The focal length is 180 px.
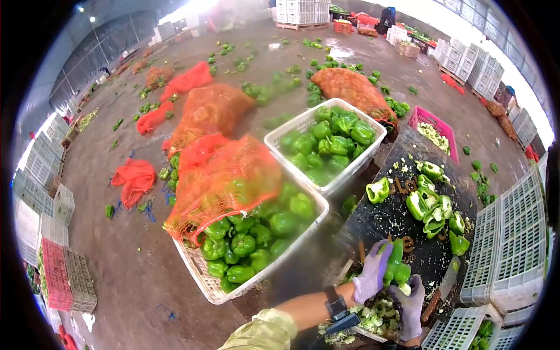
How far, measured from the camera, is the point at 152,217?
856mm

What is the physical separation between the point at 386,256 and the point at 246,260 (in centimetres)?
52.1

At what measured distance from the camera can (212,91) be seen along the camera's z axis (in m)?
0.985

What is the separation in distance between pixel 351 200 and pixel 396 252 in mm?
505

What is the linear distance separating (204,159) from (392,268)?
80.1 cm

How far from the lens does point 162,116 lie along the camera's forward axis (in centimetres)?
122.9

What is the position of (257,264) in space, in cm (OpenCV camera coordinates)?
(-10.3, 28.2, 60.5)

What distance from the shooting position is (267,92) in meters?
1.320

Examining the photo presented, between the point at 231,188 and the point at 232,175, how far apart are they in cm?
7.3

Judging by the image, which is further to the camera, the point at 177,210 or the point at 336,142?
the point at 336,142

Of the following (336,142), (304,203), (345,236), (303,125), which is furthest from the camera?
(303,125)

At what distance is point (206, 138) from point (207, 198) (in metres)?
0.347

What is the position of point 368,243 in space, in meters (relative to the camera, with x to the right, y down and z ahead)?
(0.254, 0.174, 0.489)

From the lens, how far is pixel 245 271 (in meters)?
0.561

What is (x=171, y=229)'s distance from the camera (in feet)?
1.662

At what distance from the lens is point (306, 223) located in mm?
623

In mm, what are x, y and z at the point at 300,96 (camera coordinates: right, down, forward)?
(124, -770, 1386)

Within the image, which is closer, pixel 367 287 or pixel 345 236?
pixel 367 287

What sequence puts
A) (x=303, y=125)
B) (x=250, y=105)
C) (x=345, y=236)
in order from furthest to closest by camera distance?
(x=250, y=105) → (x=303, y=125) → (x=345, y=236)

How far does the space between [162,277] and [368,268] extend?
0.988 m

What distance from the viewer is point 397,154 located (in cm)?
67.9

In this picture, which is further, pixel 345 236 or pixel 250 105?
pixel 250 105

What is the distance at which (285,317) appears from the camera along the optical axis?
256mm
